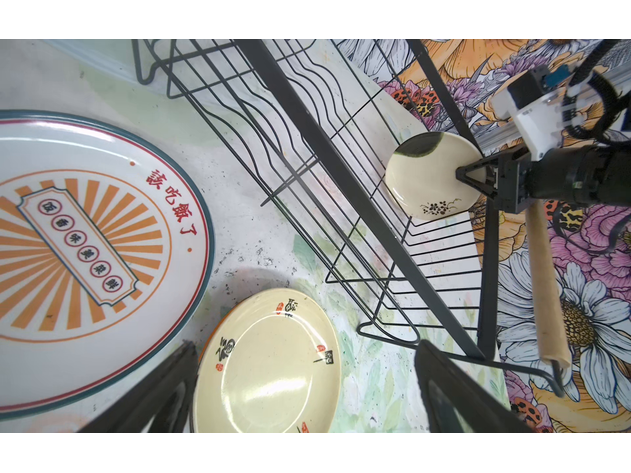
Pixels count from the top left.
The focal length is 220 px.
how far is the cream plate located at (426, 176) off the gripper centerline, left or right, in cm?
Right: 21.7cm
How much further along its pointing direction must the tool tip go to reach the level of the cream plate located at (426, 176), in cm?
32.9cm
